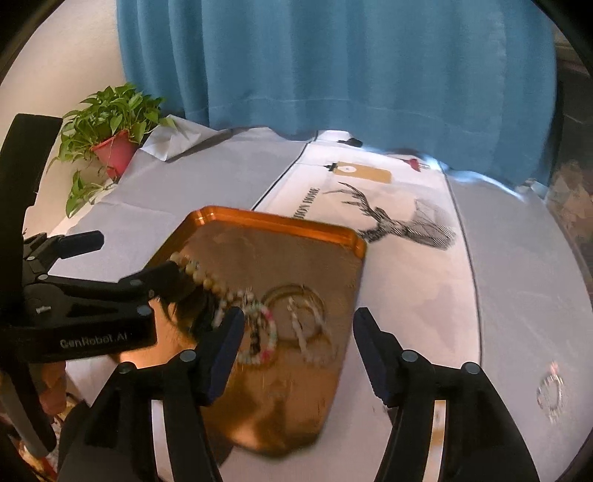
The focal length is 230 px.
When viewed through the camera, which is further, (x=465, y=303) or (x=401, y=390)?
(x=465, y=303)

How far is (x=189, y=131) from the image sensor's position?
0.512m

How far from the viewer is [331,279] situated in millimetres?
242

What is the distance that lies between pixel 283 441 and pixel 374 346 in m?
0.125

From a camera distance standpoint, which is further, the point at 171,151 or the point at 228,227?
the point at 171,151

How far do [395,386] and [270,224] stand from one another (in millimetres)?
264

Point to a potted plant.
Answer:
(111,122)

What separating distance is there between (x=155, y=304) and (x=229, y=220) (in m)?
0.160

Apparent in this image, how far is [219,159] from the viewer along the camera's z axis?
503mm

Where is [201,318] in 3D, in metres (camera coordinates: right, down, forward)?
(-0.092, 0.064, 0.199)

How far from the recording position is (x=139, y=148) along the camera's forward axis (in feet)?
1.623

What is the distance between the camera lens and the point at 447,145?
0.364 meters

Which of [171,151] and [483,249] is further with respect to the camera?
[171,151]

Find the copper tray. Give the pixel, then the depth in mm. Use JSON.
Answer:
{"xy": [282, 221], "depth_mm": 299}

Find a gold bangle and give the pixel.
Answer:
[293,297]

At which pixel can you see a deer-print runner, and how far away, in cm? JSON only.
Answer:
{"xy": [393, 215], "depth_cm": 31.3}

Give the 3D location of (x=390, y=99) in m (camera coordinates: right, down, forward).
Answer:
(0.189, -0.308, 0.360)

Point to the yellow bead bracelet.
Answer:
(208,280)

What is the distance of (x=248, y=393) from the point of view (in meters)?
0.161

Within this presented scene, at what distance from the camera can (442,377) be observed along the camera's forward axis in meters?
0.062

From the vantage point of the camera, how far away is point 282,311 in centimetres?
21.7

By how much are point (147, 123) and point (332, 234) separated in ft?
1.796

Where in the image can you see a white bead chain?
(308, 334)
